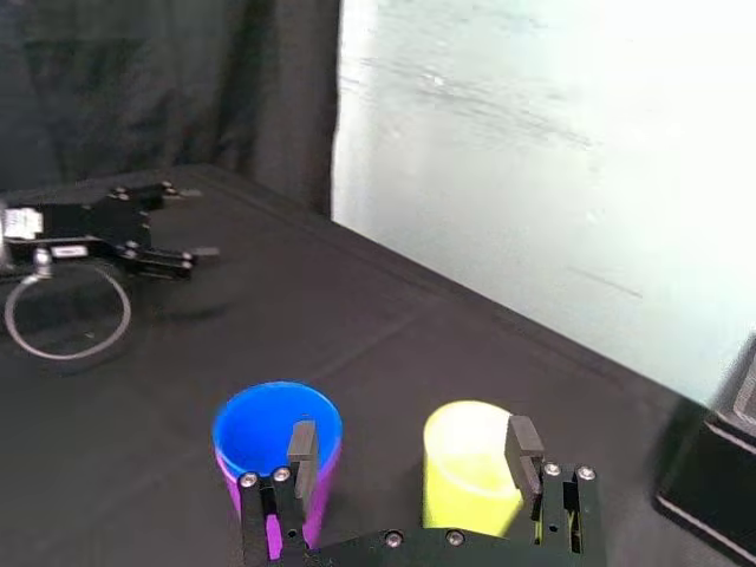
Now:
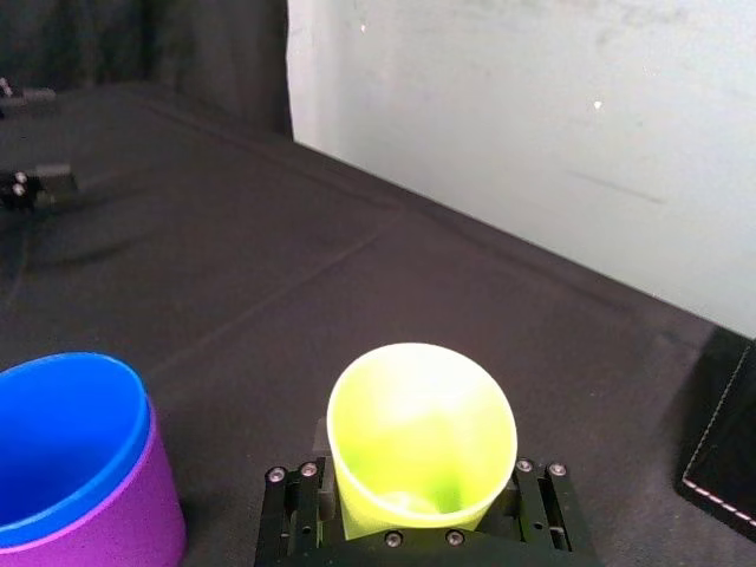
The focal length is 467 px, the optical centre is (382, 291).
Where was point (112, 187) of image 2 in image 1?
[205, 258]
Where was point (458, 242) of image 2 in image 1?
[486, 321]
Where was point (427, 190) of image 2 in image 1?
[441, 270]
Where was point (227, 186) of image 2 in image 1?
[298, 263]
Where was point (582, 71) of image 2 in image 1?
[578, 189]
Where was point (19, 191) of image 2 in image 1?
[187, 266]
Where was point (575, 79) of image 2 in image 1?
[572, 195]
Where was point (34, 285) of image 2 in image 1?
[163, 335]
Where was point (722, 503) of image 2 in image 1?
[687, 518]
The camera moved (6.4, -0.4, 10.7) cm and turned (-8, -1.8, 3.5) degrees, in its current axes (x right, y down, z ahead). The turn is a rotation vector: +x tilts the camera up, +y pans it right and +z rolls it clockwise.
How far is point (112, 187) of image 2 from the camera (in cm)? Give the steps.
In image 1: (205, 258)
Lens distortion: small
Without the rotation = (205, 258) rotated by (8, 1.8, -3.5) degrees = (215, 203)
Disparity in x = 215 - 112 = 103 px
Pixels from centre = 215 - 382 = -167 px
Depth = (focal length × move right - pixels from centre × move ahead) / disparity = (467 × 6.4 - (-167) × 10.7) / 103 = (2988.8 - (-1786.9)) / 103 = 4775.7 / 103 = 46.4 cm
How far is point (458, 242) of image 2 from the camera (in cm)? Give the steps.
In image 1: (486, 321)
Lens distortion: small
Without the rotation = (486, 321) rotated by (8, 1.8, -3.5) degrees = (501, 249)
Disparity in x = 501 - 458 = 43 px
Pixels from centre = 501 - 382 = 119 px
Depth = (focal length × move right - pixels from centre × move ahead) / disparity = (467 × 6.4 - 119 × 10.7) / 43 = (2988.8 - 1273.3) / 43 = 1715.5 / 43 = 39.9 cm
